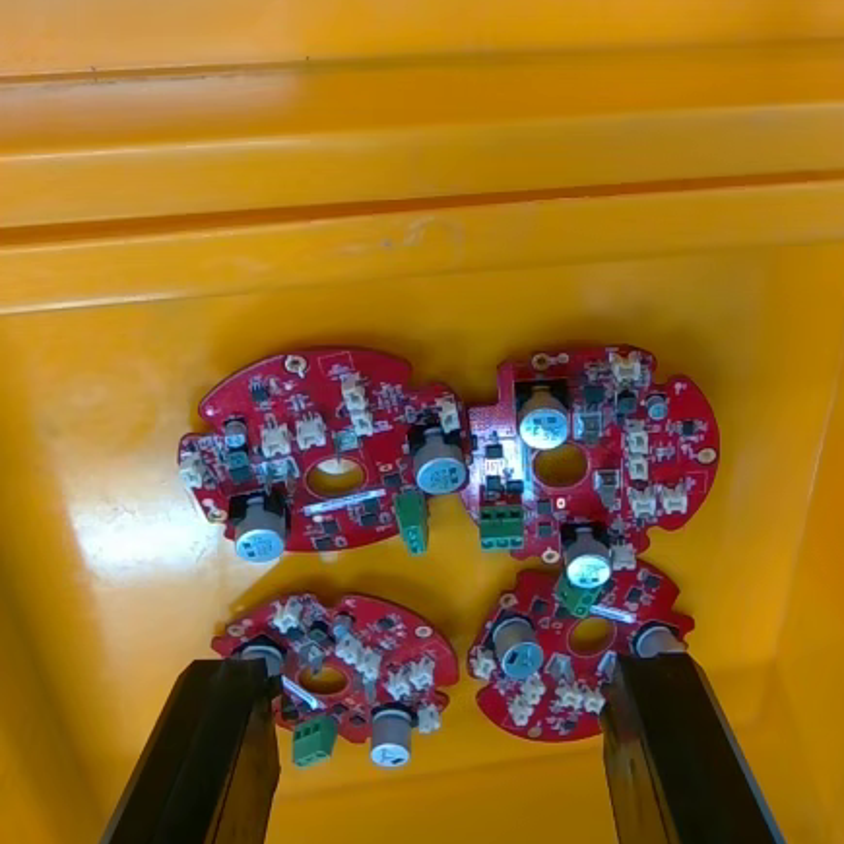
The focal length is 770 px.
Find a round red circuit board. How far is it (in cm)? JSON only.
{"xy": [290, 427], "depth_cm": 23.7}
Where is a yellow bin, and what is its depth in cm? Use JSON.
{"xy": [454, 53], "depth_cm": 20.7}
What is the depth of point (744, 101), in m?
0.16
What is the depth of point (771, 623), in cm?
32.7
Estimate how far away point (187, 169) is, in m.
0.15
